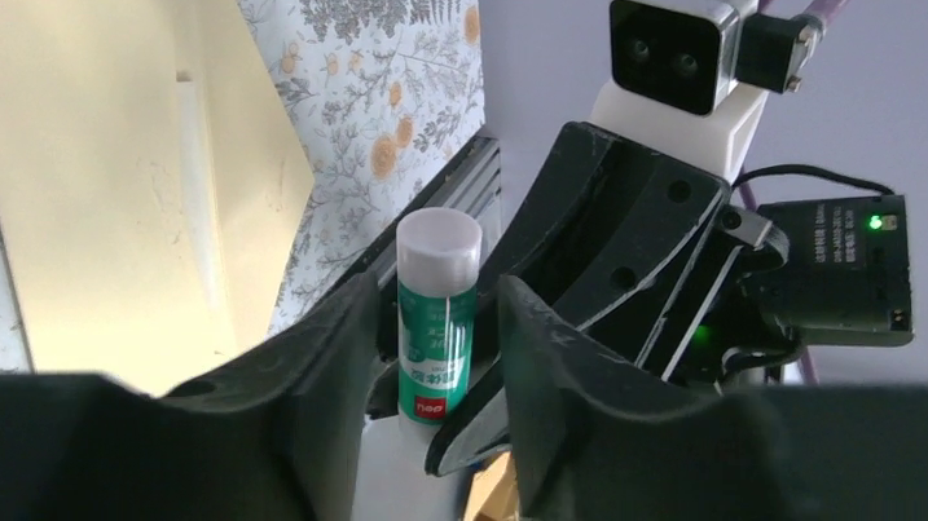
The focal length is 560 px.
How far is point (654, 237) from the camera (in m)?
0.173
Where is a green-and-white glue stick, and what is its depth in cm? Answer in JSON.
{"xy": [438, 233], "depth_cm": 13.3}
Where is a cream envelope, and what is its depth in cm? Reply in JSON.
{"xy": [148, 168], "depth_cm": 27.3}
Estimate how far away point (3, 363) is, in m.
0.231
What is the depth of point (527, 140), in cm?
72.0
